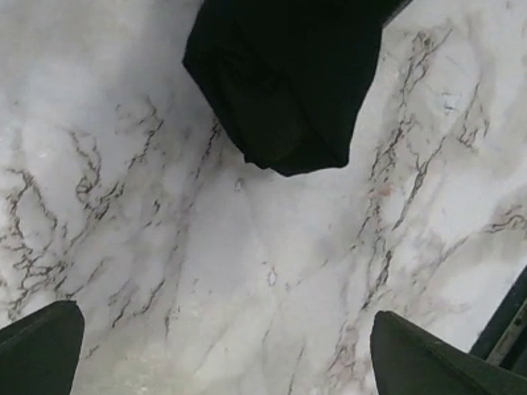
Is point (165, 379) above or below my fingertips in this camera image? below
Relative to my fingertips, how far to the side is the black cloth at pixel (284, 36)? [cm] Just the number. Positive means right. 2.0
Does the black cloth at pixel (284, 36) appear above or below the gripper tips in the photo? above
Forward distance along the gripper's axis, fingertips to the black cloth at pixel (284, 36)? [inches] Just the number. 2.7
